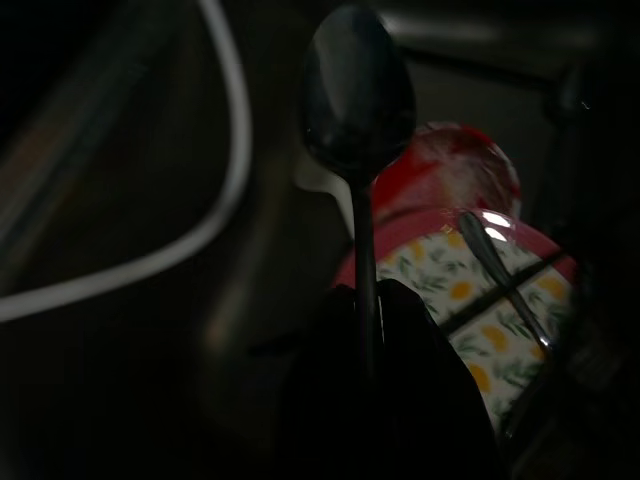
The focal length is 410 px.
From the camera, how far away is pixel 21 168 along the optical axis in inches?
7.19

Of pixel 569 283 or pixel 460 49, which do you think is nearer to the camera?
pixel 569 283

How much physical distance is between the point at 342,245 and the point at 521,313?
144mm

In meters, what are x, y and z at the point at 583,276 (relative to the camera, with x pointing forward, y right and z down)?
(0.281, 0.182, 0.024)

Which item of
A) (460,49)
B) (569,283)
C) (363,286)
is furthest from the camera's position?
(460,49)

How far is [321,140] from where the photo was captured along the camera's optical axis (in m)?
0.110

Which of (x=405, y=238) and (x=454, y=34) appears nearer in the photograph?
(x=405, y=238)

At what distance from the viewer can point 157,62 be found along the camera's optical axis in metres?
0.233

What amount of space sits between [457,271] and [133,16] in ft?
0.865

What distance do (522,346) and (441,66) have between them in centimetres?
29.5

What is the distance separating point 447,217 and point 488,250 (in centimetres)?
3.9

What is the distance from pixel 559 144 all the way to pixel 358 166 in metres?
0.325

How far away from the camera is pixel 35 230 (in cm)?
19.0

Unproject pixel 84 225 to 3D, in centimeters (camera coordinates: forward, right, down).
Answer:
(20.6, -12.2, -0.8)

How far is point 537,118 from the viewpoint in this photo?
380 mm

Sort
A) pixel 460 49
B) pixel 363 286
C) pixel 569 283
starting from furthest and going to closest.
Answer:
pixel 460 49 → pixel 569 283 → pixel 363 286

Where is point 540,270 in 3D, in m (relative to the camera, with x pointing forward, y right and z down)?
(0.292, 0.158, 0.021)

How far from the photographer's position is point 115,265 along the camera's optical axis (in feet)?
0.706

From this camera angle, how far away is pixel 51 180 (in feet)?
0.633

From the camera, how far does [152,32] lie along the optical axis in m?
0.230

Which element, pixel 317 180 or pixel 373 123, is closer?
pixel 373 123

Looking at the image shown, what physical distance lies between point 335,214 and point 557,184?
0.189 m

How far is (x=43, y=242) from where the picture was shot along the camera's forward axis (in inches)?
7.55
